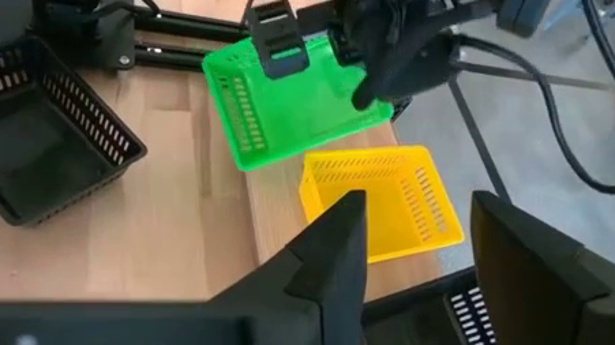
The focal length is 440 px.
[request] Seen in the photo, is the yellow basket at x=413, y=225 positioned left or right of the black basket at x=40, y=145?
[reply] right
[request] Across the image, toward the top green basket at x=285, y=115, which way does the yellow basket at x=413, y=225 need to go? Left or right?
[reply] left
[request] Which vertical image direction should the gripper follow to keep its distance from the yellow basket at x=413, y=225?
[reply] up
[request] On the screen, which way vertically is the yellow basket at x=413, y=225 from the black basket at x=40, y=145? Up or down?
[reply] down
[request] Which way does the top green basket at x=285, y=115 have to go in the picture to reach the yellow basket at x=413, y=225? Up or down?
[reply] down
